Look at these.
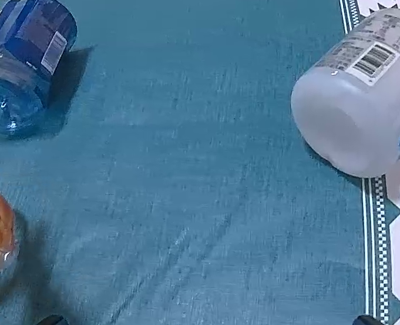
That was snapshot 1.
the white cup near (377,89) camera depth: 17 cm
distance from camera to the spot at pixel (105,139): 27 cm
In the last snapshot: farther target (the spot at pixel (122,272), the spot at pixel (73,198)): the spot at pixel (73,198)
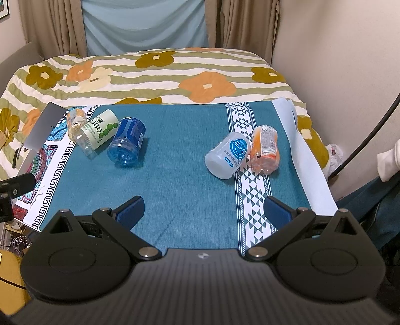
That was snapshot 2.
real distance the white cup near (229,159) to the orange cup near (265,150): 7 cm
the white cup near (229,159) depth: 31 cm
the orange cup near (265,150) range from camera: 32 cm
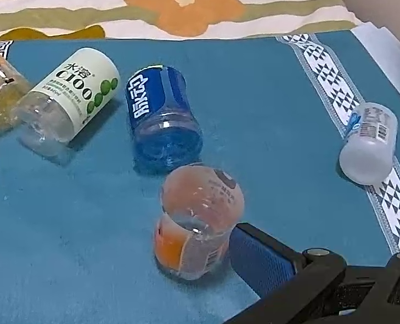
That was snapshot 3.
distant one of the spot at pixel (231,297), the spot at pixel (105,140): the spot at pixel (105,140)
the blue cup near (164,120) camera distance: 35 cm
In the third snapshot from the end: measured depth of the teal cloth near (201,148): 25 cm
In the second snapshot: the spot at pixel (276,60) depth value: 126 cm
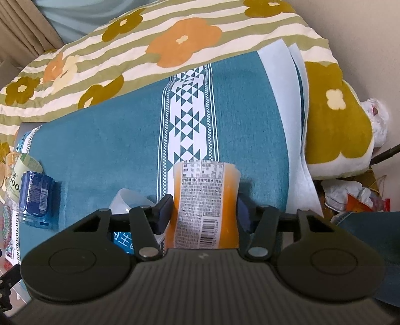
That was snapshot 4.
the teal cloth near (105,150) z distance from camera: 24 cm
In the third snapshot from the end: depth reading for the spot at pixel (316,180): 28 cm
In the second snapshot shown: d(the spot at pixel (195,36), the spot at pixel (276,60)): 72 cm
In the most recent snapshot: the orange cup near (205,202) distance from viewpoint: 11 cm
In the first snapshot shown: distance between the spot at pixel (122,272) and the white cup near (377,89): 15 cm
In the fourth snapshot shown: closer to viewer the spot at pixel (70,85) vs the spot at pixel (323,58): the spot at pixel (323,58)
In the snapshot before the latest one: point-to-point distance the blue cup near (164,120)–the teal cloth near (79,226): 12 cm
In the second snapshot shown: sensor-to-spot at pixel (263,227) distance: 29 cm
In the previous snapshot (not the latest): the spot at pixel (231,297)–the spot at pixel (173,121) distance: 16 cm
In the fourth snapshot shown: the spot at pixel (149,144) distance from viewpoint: 22 cm
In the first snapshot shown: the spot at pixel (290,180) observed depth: 22 cm
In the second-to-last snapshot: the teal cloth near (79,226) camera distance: 34 cm
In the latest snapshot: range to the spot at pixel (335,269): 4 cm
